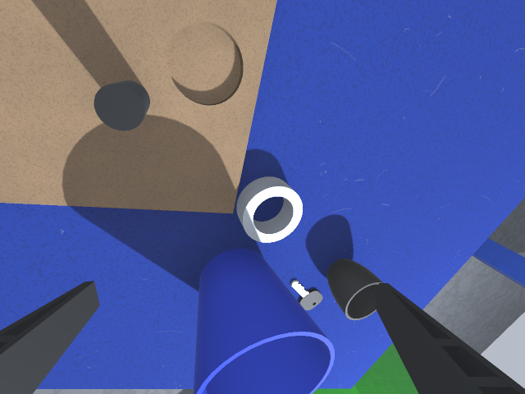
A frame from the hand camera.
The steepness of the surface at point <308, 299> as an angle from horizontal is 1 degree.
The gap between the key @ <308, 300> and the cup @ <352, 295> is 0.014 m.
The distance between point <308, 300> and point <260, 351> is 0.088 m.
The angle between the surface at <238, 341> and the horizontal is 82 degrees.
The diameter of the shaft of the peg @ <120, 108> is 0.018 m.
